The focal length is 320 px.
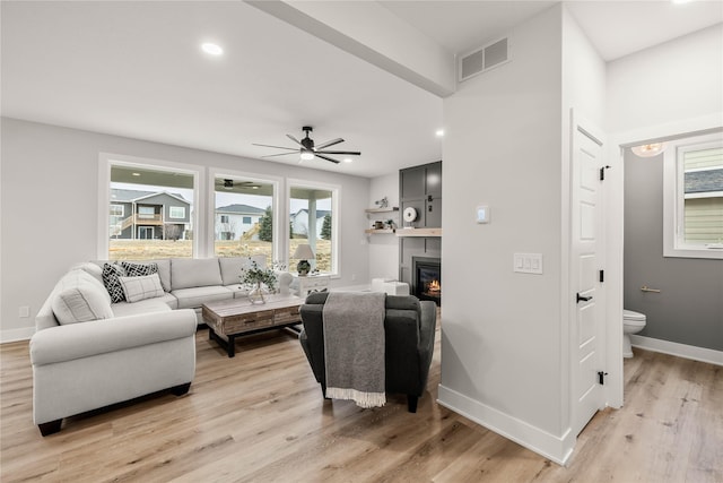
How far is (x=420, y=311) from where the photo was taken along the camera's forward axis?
7.07ft

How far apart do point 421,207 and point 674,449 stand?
4797mm

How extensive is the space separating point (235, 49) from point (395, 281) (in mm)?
5035

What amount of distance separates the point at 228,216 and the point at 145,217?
1.24m

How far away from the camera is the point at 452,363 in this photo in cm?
238

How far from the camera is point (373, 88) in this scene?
3080mm

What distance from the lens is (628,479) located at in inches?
66.7

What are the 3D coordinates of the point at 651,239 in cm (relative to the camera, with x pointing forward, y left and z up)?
(365, -335, 3)

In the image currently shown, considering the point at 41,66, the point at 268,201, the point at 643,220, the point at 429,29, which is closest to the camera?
the point at 429,29

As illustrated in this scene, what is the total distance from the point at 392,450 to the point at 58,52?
12.5 ft

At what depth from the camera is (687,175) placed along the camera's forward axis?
346 cm

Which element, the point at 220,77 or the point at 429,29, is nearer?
the point at 429,29

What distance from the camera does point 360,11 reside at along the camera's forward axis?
1.78 metres

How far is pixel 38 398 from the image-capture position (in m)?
2.03

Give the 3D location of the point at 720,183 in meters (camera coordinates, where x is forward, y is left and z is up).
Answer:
(3.31, -3.77, 0.60)

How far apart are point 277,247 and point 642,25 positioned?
218 inches

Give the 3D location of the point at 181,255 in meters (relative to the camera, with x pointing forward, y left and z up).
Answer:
(5.19, 2.96, -0.22)

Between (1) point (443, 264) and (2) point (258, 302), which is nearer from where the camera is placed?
(1) point (443, 264)

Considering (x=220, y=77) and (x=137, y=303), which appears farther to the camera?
(x=137, y=303)

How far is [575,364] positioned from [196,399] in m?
2.75

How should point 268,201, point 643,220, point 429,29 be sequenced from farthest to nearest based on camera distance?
point 268,201 → point 643,220 → point 429,29

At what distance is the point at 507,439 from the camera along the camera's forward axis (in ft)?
6.64

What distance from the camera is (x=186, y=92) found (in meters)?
3.13
